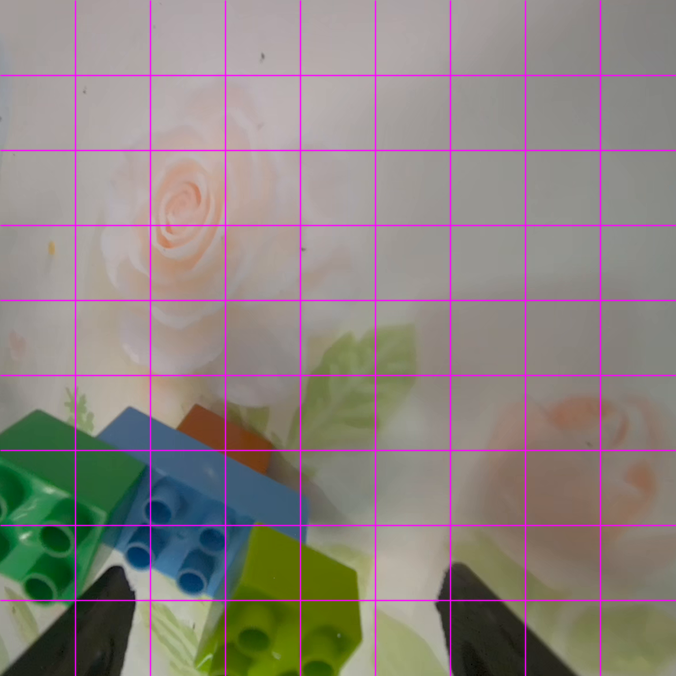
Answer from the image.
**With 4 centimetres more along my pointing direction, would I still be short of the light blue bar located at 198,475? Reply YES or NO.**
NO.

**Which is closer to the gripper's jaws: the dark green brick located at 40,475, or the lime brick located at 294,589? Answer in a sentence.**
My pick is the lime brick.

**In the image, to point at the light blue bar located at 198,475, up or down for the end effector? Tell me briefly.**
Up, in its own frame.

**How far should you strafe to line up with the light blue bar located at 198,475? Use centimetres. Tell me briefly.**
Looks like 2.5 centimetres to the left.

